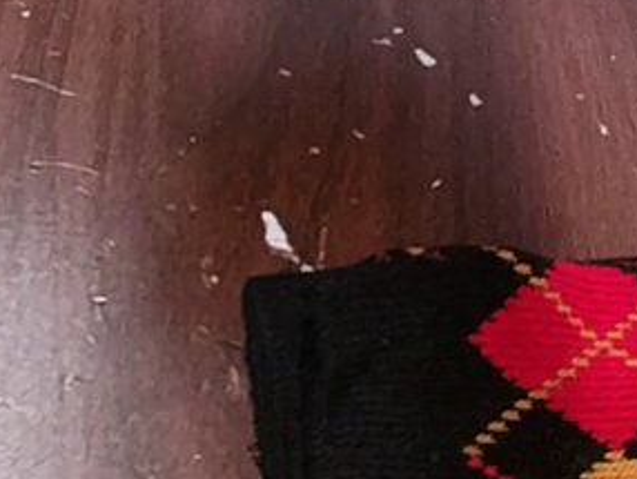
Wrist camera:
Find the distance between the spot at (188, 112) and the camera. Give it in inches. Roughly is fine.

6

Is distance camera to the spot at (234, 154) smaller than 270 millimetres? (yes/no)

yes

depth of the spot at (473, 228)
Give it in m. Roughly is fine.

0.15

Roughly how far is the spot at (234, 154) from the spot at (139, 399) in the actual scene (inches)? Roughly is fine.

2

